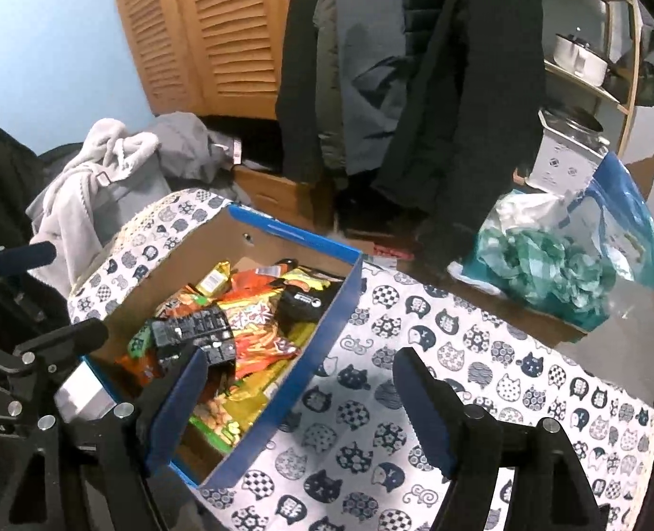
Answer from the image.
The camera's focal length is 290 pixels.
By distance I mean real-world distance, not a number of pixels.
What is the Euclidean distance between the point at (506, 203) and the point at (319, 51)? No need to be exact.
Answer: Going straight from the point at (506, 203) to the point at (319, 51) covers 46 cm.
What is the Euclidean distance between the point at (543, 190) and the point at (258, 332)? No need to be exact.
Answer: Going straight from the point at (543, 190) to the point at (258, 332) covers 72 cm.
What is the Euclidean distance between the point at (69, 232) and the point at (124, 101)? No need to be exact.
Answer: Going straight from the point at (69, 232) to the point at (124, 101) covers 82 cm.
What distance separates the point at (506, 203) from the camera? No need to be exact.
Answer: From the look of it, the point at (506, 203) is 50 cm from the camera.
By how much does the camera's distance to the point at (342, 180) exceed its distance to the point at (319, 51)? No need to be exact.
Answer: Seen from the camera, the point at (342, 180) lies further off than the point at (319, 51) by about 23 cm.
